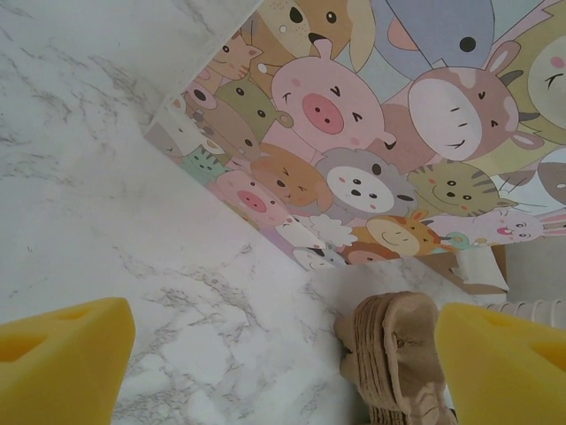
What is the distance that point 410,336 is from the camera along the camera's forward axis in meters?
0.370

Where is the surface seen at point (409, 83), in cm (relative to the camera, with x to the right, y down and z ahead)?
(5.8, -5.8, 15.5)

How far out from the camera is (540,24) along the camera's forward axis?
0.118 meters

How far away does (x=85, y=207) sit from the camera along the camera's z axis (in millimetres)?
244

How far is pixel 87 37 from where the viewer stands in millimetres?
270

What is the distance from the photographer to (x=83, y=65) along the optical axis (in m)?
0.264

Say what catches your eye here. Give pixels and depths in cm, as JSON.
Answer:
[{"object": "gift bag", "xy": [398, 133], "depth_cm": 17.8}, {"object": "marble table", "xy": [106, 176], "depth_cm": 25.8}]

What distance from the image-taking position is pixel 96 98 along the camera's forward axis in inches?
10.45

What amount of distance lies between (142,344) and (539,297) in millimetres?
802

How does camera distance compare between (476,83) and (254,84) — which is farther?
(254,84)

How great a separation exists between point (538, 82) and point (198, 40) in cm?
30.1

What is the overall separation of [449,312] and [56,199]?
0.248 meters

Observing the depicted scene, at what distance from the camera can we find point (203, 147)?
0.861 feet

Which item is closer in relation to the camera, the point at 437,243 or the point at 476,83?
the point at 476,83

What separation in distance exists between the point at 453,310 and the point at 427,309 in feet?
1.003

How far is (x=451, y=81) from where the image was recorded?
0.479 ft

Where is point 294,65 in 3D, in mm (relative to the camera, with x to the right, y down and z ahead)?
(7, -74, 173)

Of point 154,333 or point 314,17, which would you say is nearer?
point 314,17
